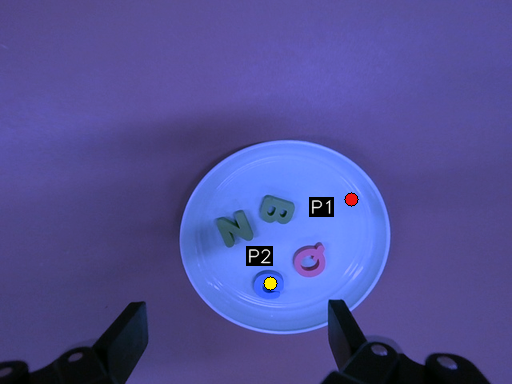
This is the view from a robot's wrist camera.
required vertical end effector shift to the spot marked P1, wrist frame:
Up by 3.8 centimetres
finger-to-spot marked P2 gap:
16.3 centimetres
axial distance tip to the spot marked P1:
14.0 centimetres
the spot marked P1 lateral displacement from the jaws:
Right by 10.3 centimetres
